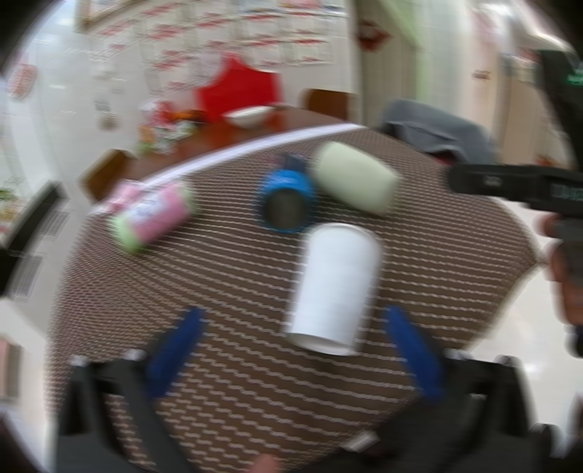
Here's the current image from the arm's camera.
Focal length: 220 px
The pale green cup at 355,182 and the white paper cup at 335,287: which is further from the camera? The pale green cup.
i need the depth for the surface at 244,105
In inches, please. About 38.4 in.
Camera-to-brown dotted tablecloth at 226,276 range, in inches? About 9.5 in.
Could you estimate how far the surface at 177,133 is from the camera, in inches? About 34.1 in.
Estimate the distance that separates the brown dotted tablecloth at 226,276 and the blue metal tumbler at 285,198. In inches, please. About 4.3 in.
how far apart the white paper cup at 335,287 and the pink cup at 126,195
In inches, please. About 16.9 in.
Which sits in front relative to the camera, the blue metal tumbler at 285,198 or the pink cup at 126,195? The blue metal tumbler.
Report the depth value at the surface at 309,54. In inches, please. About 40.9 in.
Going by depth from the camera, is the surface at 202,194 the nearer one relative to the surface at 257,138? Yes.
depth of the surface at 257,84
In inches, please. About 36.3 in.
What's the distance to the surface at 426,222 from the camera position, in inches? About 10.6 in.
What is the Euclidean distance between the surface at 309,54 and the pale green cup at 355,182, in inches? About 54.0 in.
